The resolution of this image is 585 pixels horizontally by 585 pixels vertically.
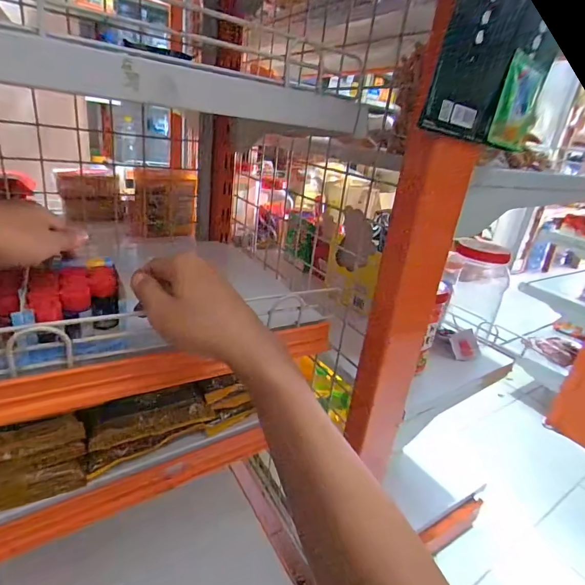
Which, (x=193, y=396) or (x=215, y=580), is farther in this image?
(x=215, y=580)

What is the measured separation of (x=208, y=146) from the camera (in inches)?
27.15

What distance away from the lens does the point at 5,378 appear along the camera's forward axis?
0.303 meters

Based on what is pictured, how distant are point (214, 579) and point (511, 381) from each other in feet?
4.077

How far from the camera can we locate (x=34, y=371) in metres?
0.314

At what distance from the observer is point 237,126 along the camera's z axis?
651 millimetres

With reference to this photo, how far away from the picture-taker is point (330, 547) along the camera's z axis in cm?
26.4

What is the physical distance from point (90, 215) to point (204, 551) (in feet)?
2.539

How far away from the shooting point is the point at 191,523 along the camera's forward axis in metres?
0.742

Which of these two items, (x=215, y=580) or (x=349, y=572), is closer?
(x=349, y=572)

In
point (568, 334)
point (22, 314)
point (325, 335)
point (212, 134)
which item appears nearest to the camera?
point (22, 314)

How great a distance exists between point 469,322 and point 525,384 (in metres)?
0.774

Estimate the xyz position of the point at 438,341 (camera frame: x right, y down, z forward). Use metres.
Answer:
(0.274, 0.092, 0.704)

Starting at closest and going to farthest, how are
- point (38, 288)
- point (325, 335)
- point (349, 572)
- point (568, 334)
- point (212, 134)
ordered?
point (349, 572), point (38, 288), point (325, 335), point (212, 134), point (568, 334)

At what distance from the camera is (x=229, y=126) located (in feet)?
2.160

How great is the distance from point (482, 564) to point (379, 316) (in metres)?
0.647

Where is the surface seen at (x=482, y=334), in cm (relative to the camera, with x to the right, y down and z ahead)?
(38.3, 8.5, 75.5)

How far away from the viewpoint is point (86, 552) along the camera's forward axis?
0.703m

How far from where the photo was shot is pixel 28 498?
396 mm

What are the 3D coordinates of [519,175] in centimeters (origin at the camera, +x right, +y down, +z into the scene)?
(32.0, -16.5, 53.1)

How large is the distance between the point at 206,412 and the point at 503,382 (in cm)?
135.0

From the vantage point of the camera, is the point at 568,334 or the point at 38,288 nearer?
the point at 38,288

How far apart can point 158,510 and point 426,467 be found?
58.39 inches
